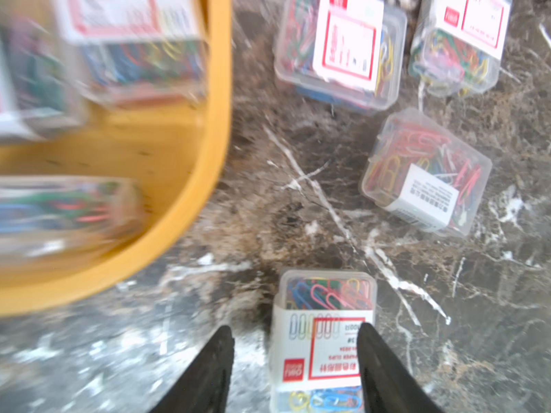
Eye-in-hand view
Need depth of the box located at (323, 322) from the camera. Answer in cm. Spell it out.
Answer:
twelve centimetres
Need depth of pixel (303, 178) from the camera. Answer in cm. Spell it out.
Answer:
fourteen centimetres
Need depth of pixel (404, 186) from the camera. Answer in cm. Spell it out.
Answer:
twelve centimetres
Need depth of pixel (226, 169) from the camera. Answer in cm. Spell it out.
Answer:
thirteen centimetres
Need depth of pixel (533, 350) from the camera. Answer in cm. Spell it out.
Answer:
sixteen centimetres
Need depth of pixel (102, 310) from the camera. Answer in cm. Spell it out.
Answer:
twelve centimetres
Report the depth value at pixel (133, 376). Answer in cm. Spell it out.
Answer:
twelve centimetres
